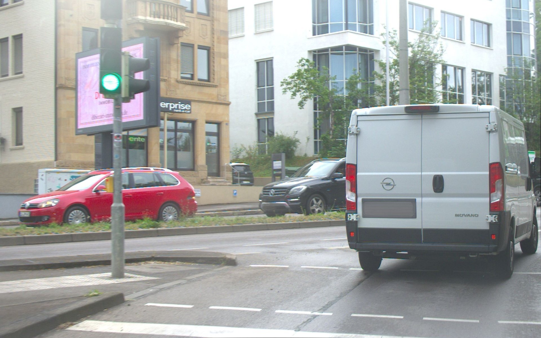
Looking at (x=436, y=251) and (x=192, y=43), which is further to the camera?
(x=192, y=43)

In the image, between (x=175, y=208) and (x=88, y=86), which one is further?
(x=88, y=86)

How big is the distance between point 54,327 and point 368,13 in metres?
50.8

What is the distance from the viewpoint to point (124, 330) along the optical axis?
8.24 metres

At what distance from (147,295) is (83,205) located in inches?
488

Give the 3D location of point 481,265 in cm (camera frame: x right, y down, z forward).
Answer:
(261, 121, 1181)

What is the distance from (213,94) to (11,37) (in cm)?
985

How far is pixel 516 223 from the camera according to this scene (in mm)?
12536

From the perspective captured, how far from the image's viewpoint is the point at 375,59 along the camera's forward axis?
57.0 meters

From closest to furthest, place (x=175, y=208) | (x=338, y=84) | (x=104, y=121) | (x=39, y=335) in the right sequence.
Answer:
(x=39, y=335) < (x=175, y=208) < (x=104, y=121) < (x=338, y=84)

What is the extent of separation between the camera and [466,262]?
12.2 metres

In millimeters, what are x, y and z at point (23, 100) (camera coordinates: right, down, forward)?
(-11037, -2908, 43487)

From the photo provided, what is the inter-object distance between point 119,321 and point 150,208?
48.2ft

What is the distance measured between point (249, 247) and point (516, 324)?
7.78 meters

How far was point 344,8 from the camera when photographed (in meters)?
56.8

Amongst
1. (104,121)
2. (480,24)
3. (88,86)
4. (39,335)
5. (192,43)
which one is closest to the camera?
(39,335)

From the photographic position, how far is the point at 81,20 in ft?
136

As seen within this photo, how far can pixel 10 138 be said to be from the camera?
143 ft

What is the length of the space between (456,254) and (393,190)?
43.0 inches

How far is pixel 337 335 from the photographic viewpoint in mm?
8178

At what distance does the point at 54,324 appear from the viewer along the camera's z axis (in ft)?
26.5

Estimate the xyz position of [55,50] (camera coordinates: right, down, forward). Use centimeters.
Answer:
(-923, -493, 4177)

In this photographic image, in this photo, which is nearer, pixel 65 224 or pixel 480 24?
pixel 65 224
